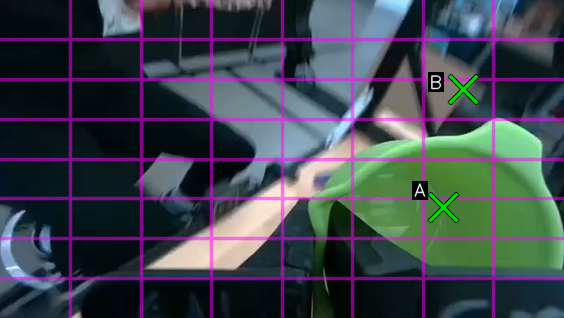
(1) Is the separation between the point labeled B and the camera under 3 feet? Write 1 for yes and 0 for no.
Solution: 0
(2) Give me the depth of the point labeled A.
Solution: 0.4 feet.
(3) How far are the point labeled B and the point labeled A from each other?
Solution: 6.9 feet.
